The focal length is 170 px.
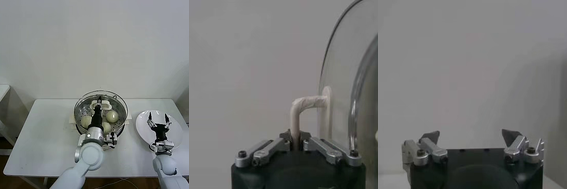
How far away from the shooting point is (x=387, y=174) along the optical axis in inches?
18.23

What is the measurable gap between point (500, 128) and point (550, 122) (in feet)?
0.60

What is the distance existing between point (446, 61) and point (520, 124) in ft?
1.03

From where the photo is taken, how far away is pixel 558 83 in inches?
23.68

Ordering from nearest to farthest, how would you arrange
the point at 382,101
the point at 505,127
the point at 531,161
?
the point at 531,161 → the point at 382,101 → the point at 505,127

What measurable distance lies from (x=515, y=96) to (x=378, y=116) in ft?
1.38

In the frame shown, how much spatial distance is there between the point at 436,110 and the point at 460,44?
0.700 ft

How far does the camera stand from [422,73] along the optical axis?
0.50 m

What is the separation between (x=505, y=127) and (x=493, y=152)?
399 mm

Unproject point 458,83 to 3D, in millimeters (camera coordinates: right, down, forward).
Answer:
(-44, -35, 519)

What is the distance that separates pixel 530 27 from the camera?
0.58m

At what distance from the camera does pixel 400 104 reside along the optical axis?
0.48 metres

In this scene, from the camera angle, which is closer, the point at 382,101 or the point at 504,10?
the point at 382,101

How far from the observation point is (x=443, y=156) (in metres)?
0.14

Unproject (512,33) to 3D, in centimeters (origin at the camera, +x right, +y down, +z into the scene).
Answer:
(13.0, -20.0, 56.3)

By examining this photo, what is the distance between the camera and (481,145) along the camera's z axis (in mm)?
531

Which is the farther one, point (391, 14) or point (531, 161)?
point (391, 14)

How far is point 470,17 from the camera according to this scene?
53.2 centimetres

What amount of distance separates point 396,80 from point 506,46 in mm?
357

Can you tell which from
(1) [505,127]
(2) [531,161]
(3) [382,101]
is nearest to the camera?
(2) [531,161]

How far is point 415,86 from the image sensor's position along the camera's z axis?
1.615ft

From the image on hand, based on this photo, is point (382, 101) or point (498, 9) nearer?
point (382, 101)

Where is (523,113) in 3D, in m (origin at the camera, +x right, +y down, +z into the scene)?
(0.171, 0.062, 0.567)
